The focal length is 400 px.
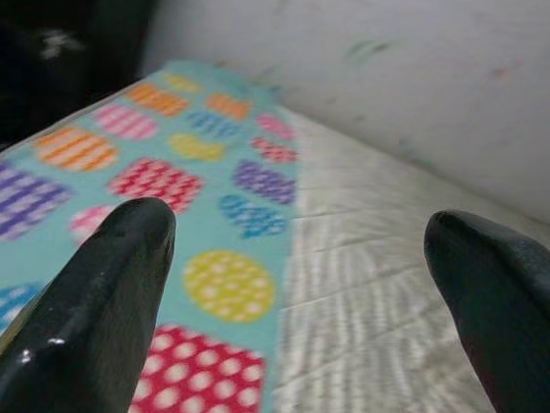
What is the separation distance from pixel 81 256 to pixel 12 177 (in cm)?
59.0

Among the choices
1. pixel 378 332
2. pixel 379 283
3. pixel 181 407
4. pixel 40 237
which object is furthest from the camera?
pixel 379 283

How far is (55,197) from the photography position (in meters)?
0.559

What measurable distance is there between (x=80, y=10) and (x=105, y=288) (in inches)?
45.01

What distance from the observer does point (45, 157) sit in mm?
617

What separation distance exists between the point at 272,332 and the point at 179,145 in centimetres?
46.5

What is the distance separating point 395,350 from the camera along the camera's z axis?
1.916 feet

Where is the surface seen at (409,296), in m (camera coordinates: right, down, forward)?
(0.243, 0.163, 0.716)

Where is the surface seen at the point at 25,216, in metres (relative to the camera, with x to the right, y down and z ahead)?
(-0.321, 0.013, 0.510)

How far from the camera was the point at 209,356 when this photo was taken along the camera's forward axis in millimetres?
453

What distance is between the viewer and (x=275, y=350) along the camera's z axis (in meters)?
0.496

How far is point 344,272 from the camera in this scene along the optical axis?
2.293 feet

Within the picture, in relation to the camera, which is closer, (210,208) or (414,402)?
(414,402)

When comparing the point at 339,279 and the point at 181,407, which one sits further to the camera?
the point at 339,279

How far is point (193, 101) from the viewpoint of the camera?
3.390 ft

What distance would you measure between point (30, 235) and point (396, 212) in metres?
0.809

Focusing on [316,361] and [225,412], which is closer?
[225,412]

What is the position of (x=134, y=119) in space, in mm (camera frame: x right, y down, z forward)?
(-296, -184, 833)

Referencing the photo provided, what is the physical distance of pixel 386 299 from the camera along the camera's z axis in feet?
2.230

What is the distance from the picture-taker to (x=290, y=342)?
51.7 cm

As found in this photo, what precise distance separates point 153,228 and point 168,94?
98.8cm

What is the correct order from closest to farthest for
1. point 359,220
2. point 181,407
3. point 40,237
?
point 181,407 → point 40,237 → point 359,220

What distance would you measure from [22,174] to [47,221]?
0.104m
